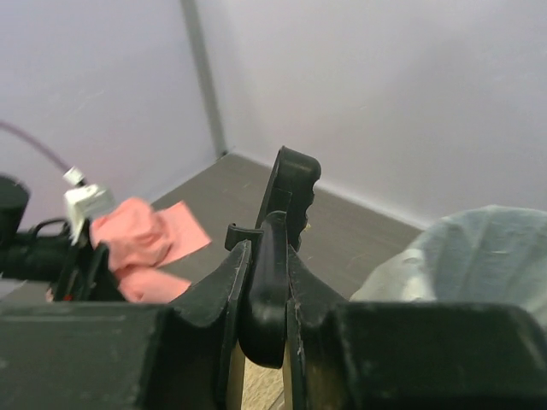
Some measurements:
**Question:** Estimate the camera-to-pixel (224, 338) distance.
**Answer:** 6.3 cm or so.

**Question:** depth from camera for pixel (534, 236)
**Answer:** Roughly 36.9 cm from the viewpoint.

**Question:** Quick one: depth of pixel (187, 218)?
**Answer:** The depth is 84.0 cm.

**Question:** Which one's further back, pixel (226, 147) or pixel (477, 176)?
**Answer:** It would be pixel (226, 147).

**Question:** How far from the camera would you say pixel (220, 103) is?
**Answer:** The depth is 101.3 cm.

